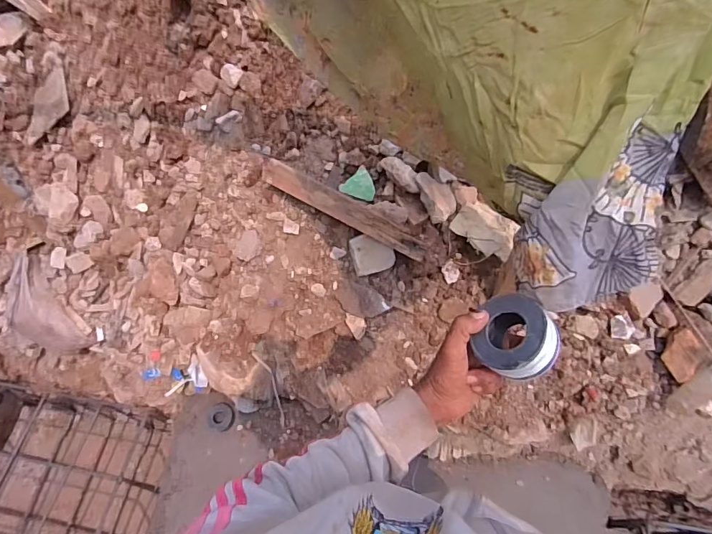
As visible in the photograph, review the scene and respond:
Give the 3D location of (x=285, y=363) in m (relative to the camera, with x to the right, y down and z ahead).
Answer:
(-0.227, 0.310, 1.430)

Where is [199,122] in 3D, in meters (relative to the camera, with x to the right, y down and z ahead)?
(-0.493, -0.455, 1.404)

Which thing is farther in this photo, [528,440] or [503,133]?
[528,440]

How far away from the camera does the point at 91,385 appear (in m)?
1.828

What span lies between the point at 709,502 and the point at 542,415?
63.9 centimetres

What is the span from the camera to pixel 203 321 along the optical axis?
141.9 cm

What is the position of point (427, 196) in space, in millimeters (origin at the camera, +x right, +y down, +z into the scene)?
(198, -196, 1227)

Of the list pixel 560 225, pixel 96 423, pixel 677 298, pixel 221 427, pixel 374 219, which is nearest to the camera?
pixel 560 225

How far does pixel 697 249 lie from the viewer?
1.277 m

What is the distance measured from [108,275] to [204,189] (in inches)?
19.88

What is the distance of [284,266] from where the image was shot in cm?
131.3

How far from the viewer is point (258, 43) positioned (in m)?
1.326

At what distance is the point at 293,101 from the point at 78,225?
896mm

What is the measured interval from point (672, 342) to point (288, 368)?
3.959ft

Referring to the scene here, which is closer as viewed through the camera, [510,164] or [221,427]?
[510,164]

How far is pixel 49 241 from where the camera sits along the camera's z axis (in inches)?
66.81

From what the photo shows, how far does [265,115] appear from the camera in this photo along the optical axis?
1323mm

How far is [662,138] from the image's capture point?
16.34 inches

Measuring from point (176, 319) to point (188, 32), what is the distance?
0.897 metres

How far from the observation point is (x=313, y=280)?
130.4 cm

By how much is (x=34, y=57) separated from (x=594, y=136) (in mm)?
1975

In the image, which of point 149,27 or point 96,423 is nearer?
point 149,27

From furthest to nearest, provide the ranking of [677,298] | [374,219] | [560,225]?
[677,298] → [374,219] → [560,225]
